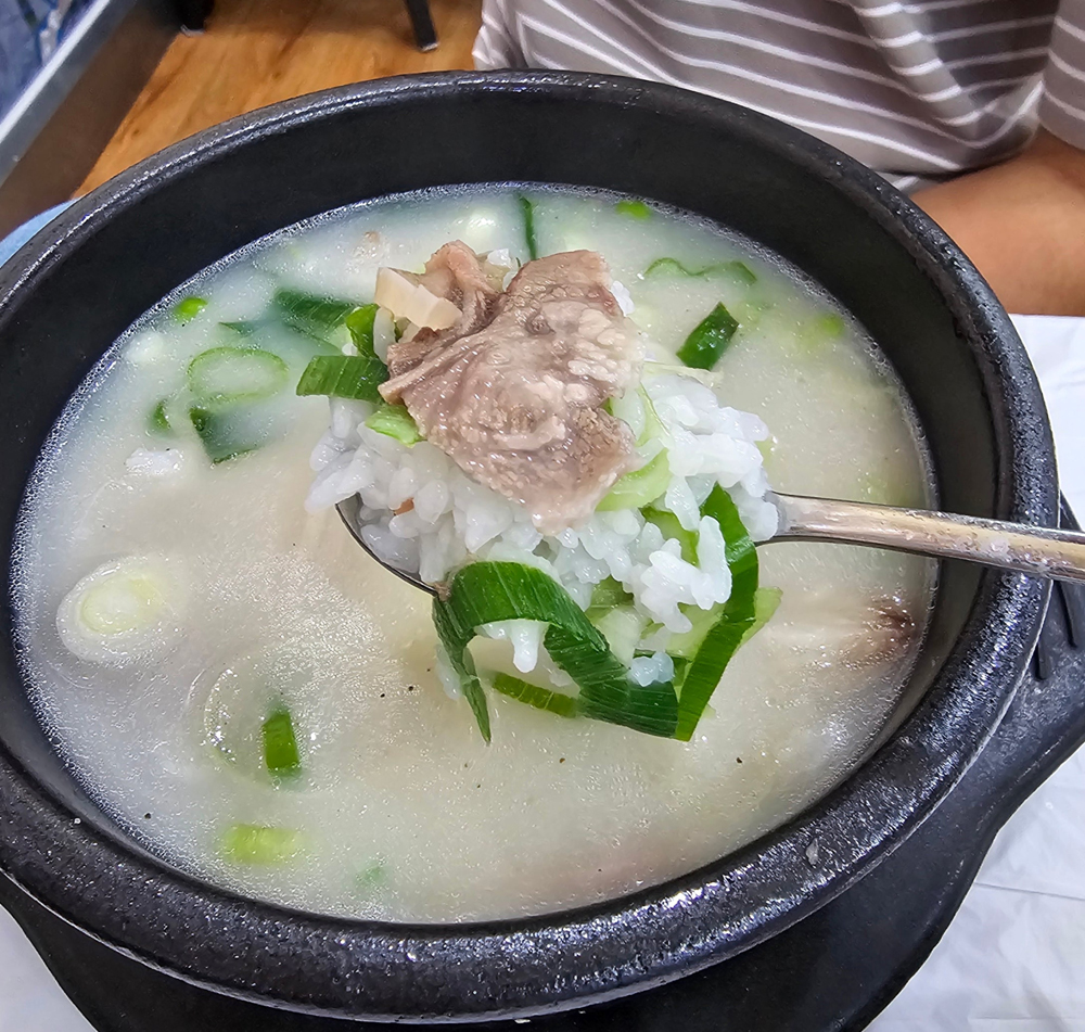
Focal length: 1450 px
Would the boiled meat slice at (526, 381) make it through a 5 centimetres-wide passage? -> Yes
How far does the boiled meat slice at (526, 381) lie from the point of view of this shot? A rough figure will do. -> Estimated at 20 centimetres.
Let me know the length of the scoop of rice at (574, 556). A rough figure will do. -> Around 7 centimetres, longest side.
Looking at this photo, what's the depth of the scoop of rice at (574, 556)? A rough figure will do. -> 20 centimetres or so.
